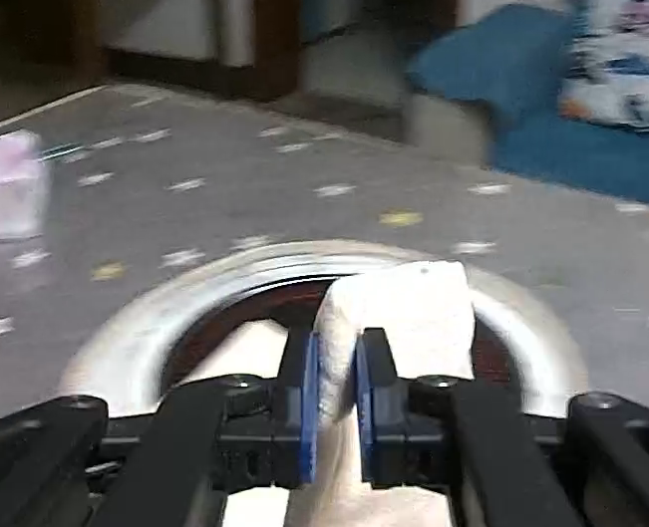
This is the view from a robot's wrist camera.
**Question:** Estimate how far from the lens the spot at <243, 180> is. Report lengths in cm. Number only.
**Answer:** 71

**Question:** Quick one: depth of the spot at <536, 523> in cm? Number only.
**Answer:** 6

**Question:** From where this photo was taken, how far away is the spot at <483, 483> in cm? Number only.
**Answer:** 7

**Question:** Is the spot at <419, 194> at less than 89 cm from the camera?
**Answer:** yes

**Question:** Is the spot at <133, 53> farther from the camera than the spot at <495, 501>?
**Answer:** yes

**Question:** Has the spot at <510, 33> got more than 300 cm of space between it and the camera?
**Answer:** no

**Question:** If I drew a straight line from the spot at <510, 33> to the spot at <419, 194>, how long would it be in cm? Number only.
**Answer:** 117

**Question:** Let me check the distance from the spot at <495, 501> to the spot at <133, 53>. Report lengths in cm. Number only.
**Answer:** 319

